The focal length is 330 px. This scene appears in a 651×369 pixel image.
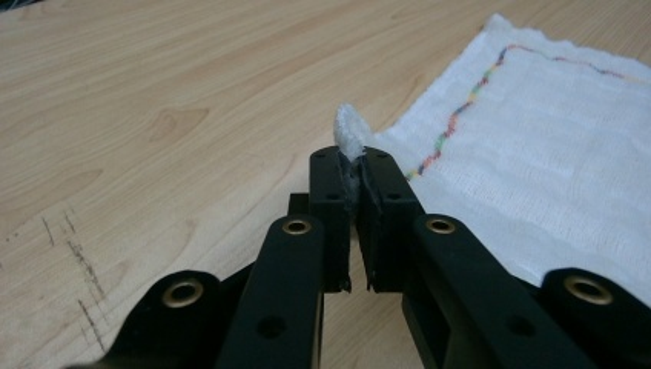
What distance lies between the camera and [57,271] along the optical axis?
144 mm

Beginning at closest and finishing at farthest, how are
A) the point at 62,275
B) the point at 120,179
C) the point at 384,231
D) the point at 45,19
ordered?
the point at 384,231
the point at 62,275
the point at 120,179
the point at 45,19

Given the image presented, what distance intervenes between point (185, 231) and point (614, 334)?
155 mm

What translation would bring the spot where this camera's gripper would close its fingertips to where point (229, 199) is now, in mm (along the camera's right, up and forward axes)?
(-54, -12, 62)

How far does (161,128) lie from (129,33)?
0.342ft

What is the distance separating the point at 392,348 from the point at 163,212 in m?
0.12

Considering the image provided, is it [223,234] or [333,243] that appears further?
[223,234]

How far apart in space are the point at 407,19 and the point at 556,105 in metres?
0.13

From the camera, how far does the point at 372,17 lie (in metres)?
0.28

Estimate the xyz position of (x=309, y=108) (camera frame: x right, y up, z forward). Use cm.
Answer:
(-1.0, 4.8, 21.0)

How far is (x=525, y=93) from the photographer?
0.766ft

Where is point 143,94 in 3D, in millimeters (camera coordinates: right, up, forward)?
(-114, 57, 208)

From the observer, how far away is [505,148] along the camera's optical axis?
0.663ft

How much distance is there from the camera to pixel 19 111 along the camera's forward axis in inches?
7.62

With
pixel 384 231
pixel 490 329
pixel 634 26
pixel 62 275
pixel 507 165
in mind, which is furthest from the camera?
pixel 634 26

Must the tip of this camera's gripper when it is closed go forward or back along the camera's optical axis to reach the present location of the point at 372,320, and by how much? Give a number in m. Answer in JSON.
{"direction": "forward", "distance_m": 0.034}

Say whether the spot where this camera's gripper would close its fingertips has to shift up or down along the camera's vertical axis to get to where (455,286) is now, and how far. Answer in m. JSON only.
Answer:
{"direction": "down", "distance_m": 0.023}

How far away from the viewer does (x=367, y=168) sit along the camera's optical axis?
0.10 m

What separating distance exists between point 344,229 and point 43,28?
28.6cm

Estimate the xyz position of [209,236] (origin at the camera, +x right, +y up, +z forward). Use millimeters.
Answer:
(-55, -24, 158)

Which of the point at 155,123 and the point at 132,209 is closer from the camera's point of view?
the point at 132,209

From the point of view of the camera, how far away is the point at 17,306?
13.5cm

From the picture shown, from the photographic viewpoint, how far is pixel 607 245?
0.17 m

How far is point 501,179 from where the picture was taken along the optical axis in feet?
0.62

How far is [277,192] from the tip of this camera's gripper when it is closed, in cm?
7.3

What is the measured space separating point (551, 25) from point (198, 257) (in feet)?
1.10

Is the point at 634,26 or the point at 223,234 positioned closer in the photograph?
the point at 223,234
